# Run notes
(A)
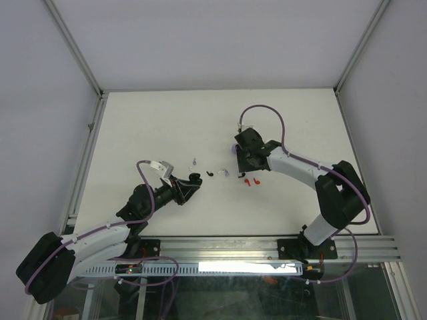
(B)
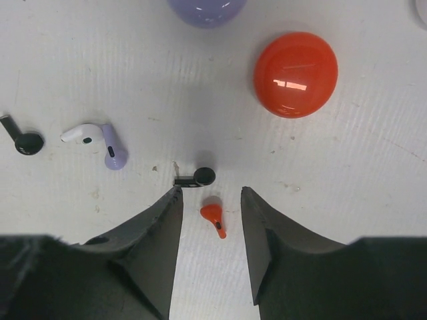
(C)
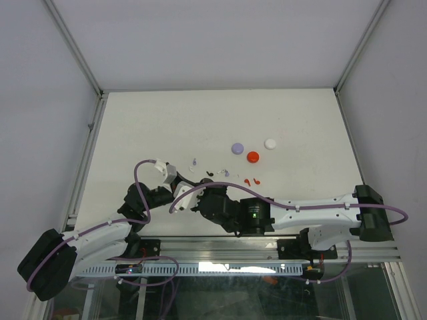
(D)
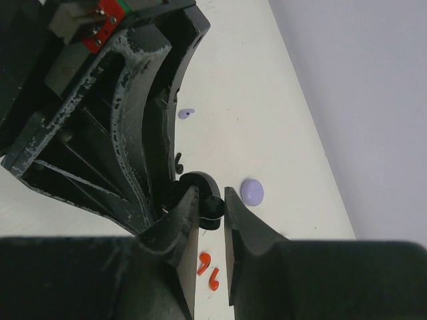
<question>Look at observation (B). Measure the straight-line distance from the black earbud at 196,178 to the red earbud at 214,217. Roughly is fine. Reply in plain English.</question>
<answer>~32 millimeters</answer>
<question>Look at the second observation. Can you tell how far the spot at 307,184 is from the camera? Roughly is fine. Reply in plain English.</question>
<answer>Approximately 192 millimeters.</answer>
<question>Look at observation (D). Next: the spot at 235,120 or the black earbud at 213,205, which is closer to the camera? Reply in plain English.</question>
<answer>The nearer one is the black earbud at 213,205.</answer>
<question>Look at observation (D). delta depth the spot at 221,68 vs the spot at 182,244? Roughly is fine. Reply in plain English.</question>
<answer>Roughly 416 millimeters.</answer>
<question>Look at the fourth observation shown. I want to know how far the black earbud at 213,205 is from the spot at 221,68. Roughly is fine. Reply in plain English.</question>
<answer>Approximately 399 millimeters.</answer>
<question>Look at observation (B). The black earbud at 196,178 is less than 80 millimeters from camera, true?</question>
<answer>nope</answer>
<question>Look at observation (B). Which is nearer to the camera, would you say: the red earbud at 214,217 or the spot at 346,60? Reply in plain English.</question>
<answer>The spot at 346,60, by the look of it.</answer>
